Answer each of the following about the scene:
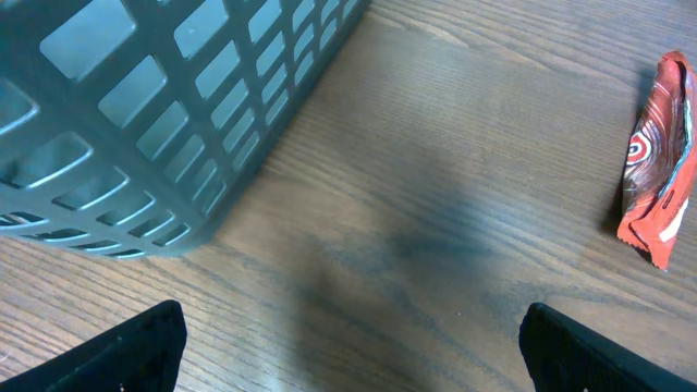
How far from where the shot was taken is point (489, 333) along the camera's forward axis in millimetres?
214

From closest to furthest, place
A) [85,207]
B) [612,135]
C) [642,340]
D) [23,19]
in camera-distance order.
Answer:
1. [23,19]
2. [85,207]
3. [642,340]
4. [612,135]

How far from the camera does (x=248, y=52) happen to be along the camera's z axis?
15.8 centimetres

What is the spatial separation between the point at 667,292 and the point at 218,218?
11.50 inches

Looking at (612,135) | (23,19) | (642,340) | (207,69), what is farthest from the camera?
(612,135)

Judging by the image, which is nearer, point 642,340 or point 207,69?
point 207,69

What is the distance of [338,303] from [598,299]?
0.166 m

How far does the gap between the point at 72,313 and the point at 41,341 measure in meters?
0.020

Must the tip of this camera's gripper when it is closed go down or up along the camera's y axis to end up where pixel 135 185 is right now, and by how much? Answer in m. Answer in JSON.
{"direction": "up", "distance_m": 0.038}

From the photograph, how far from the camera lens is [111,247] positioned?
6.77 inches

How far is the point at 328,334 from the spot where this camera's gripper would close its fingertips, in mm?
126

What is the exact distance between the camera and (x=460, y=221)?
242mm

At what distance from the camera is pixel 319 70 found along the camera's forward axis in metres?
0.267

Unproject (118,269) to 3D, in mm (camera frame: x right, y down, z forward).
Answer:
(-147, 46, 222)

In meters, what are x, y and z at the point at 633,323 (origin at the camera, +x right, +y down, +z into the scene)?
(0.176, 0.079, 0.218)

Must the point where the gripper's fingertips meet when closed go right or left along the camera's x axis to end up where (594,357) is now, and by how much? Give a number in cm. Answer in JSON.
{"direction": "right", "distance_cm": 4.8}

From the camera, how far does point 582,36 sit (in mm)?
318

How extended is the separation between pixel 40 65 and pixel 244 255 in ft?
0.531

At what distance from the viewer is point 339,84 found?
0.944 feet

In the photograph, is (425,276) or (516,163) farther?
(516,163)

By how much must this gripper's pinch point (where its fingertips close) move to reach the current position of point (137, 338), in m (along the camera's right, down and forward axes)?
(-0.047, -0.002, -0.016)

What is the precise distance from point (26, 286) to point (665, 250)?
402 millimetres

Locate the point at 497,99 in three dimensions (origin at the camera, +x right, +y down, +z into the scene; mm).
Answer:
(119, -79, 286)

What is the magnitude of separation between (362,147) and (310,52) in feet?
0.247

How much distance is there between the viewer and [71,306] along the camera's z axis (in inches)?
8.38

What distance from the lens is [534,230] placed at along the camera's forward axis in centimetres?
24.1

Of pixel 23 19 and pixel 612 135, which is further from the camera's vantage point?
pixel 612 135
